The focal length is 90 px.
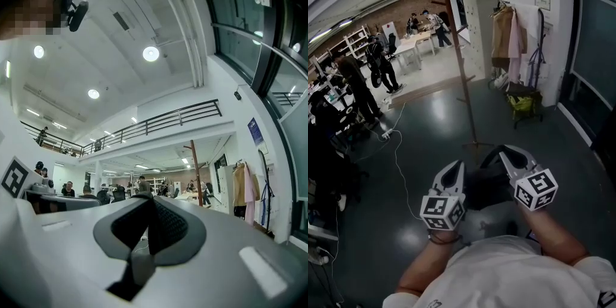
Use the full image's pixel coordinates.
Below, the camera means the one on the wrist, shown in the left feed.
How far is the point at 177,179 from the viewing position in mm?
6938

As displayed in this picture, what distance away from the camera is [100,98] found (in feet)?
13.824

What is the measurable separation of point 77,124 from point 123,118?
4.283 m

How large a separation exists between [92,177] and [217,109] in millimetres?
8953

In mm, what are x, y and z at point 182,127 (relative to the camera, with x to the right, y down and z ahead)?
(825, -774, 2496)

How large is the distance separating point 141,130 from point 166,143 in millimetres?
1357

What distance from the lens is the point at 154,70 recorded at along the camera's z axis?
127.24 inches

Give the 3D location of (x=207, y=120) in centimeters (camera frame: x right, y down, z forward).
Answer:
(148.3, -94.7, 222.6)

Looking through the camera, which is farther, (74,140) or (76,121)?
(74,140)

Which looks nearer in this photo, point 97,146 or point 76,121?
point 97,146

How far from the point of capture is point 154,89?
3654 millimetres

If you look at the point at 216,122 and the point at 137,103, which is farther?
the point at 137,103

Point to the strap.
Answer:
(149, 222)

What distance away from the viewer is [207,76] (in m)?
2.352

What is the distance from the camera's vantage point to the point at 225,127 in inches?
79.02

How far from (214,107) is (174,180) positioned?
5846mm

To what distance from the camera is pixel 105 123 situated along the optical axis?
17.272 ft

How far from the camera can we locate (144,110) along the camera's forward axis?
12.765ft
